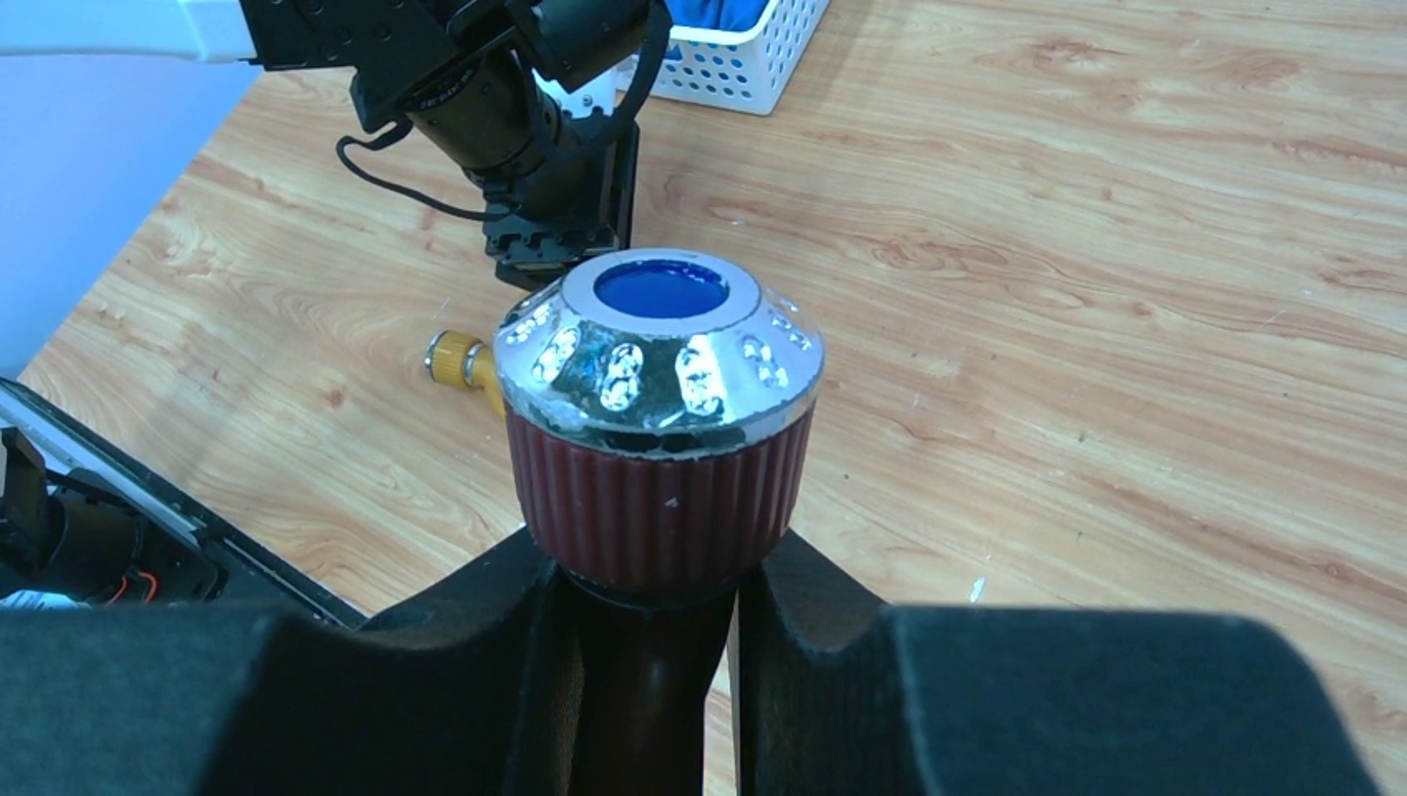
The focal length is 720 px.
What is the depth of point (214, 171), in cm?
69.3
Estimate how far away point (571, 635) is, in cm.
9.6
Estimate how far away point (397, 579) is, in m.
0.469
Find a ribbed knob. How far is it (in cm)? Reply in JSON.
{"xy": [661, 357], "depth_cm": 7.5}
